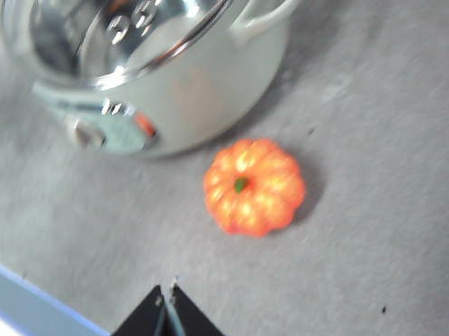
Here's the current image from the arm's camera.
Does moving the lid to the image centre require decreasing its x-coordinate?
no
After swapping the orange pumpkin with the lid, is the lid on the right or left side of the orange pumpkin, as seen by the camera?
right
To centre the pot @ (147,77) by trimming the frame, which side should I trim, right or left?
right
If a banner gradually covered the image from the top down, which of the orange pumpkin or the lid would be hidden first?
the lid
